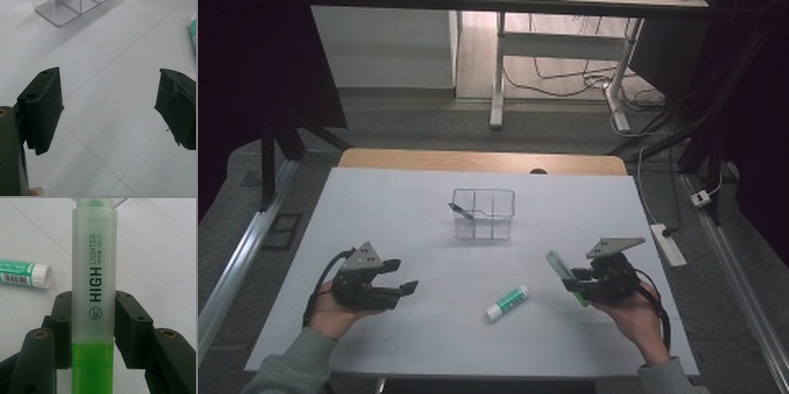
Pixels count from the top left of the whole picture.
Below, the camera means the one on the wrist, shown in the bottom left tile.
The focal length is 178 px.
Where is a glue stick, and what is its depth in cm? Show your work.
Location: (6, 271)
Edge pixels: (5, 283), (7, 260)
Apparent size = √((7 − 5)² + (283 − 260)²) = 23 px
True size ≈ 2.4 cm
Distance from the camera = focal length × true size ÷ apparent size = 178 × 2.4 ÷ 23 = 18.6 cm
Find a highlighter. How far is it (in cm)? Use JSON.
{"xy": [94, 280], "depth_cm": 8.0}
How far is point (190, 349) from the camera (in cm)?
6.3
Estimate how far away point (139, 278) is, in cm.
19.5
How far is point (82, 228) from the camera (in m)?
0.079
